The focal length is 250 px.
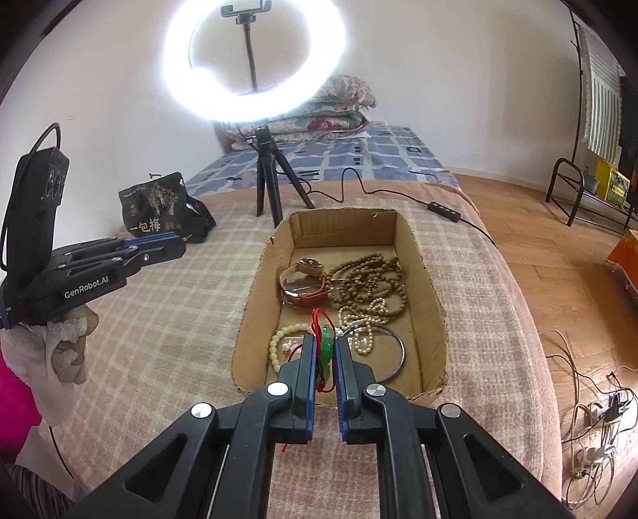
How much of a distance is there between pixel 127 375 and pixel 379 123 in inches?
67.16

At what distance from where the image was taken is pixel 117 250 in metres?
0.154

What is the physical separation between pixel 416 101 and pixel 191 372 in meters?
1.734

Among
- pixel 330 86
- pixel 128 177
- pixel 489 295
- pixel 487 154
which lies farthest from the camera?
pixel 487 154

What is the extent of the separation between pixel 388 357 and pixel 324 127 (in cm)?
110.2

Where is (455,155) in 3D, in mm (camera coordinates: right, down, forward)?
(942, -851, 1376)

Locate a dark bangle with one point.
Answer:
(394, 351)

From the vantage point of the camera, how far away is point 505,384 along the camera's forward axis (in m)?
0.187

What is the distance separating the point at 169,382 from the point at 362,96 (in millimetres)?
1171

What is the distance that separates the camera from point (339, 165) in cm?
74.1

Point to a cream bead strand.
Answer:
(365, 319)

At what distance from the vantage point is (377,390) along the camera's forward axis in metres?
0.073

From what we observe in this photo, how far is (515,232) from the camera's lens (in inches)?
35.97

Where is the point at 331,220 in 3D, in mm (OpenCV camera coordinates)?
(16, -84, 354)

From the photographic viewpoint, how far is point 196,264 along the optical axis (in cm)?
39.7

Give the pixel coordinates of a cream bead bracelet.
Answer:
(277,338)

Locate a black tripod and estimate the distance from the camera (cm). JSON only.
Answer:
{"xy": [272, 179], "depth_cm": 38.0}

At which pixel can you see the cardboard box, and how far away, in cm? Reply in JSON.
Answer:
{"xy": [425, 280], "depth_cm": 23.6}

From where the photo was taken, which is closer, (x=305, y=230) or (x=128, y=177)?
(x=305, y=230)

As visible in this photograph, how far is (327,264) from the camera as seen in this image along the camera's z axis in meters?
0.348

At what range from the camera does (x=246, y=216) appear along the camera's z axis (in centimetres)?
50.0

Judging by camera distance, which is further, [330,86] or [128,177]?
[330,86]

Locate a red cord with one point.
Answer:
(316, 327)
